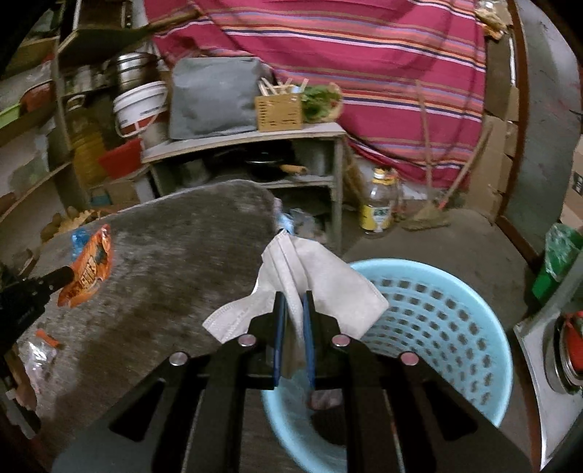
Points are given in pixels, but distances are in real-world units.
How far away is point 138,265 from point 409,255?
3.466 feet

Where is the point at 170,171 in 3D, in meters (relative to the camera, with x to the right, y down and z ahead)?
(-0.543, -0.302, 0.867)

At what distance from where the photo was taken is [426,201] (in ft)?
3.842

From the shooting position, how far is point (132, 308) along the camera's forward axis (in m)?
0.233

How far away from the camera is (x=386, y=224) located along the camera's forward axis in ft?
3.461

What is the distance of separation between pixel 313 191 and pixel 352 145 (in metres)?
0.351

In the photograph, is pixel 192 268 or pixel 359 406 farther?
pixel 192 268

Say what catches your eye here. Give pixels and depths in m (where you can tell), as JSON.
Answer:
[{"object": "steel pot", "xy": [132, 71]}, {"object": "striped red cloth", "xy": [382, 66], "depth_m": 0.798}, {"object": "white bucket", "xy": [140, 107], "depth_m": 0.734}, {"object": "grey bag", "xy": [214, 98], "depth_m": 0.684}, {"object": "small cardboard box", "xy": [278, 111], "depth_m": 0.673}]

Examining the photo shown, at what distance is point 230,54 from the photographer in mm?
758

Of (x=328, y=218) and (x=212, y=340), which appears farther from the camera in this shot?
(x=328, y=218)

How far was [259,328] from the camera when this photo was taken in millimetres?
89

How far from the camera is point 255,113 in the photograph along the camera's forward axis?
28.45 inches

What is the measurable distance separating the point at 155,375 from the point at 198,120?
3.127ft

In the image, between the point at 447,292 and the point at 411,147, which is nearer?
the point at 447,292

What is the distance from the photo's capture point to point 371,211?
1.014 meters

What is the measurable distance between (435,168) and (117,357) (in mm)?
1516

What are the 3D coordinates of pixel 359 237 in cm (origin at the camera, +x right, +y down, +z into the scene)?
(34.1, -1.1, 110.5)

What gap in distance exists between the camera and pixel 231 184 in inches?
18.58
